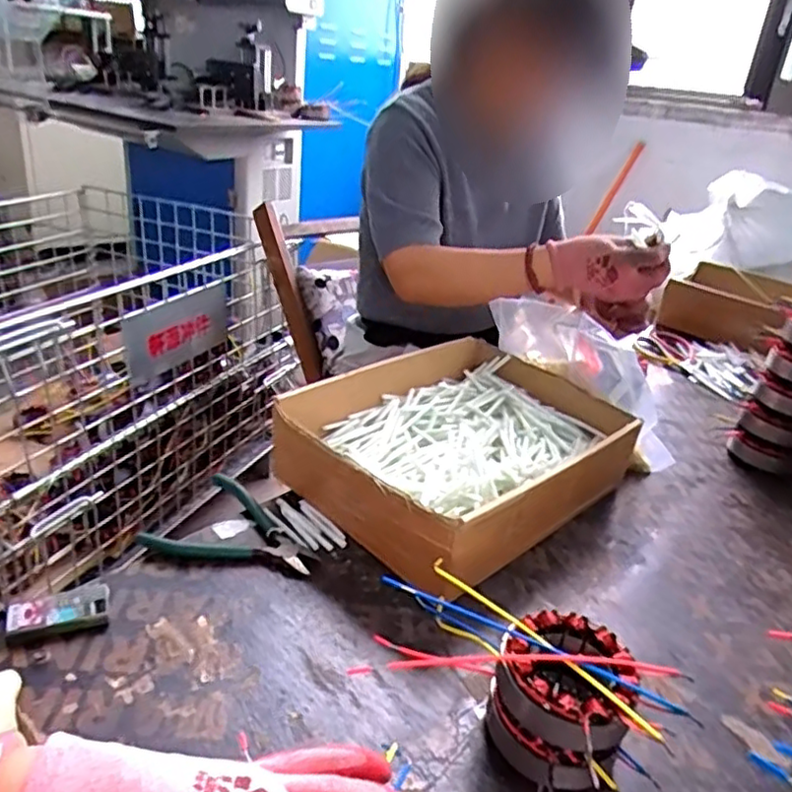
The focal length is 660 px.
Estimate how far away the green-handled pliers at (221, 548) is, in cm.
58.9
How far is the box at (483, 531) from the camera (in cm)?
69.1
